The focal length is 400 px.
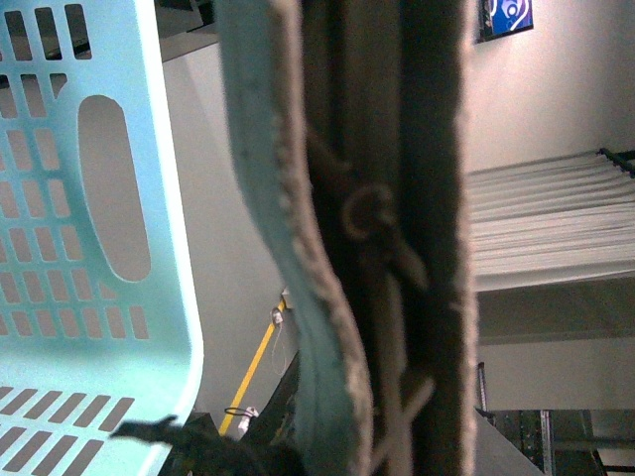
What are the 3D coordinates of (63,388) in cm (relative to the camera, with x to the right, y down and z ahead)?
(-15.4, 8.8, 23.8)

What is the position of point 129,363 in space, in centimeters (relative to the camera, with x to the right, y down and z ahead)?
(-11.6, 7.4, 24.3)

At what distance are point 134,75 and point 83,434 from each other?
0.19m

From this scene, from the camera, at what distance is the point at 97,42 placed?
0.19 meters

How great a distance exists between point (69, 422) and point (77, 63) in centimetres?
19.5

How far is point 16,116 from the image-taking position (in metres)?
0.24

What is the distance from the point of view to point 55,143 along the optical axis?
210mm

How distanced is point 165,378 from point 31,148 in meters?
0.15

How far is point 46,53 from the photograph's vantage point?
0.21m

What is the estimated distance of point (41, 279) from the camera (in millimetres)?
236

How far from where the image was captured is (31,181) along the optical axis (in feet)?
0.72

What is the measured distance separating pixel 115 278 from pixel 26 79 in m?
0.12

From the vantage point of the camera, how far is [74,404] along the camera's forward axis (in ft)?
0.76

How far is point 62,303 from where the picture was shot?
24.1 cm

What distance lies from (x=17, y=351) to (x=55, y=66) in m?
0.18

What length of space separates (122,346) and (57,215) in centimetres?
8.7

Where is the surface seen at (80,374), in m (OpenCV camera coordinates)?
(-0.147, 0.081, 0.243)

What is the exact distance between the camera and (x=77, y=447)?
21.4 centimetres
